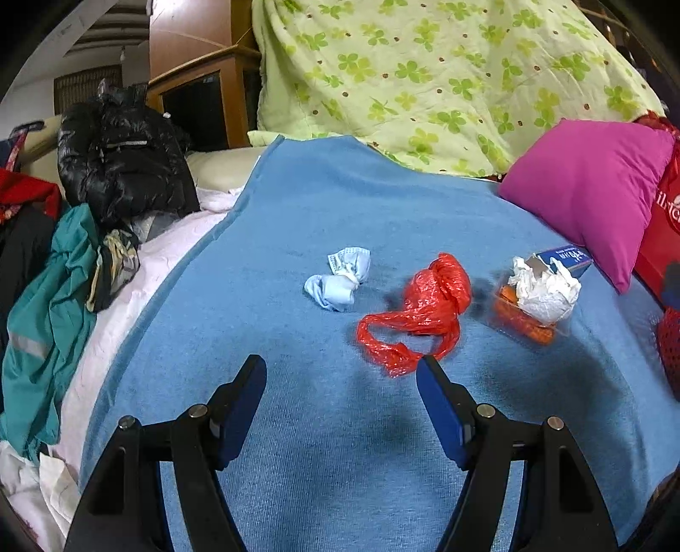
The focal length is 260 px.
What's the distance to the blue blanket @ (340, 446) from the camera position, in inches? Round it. 6in.
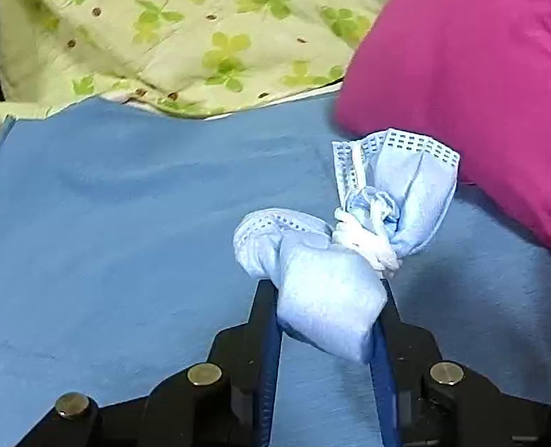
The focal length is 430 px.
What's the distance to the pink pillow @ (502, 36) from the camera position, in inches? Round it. 12in.
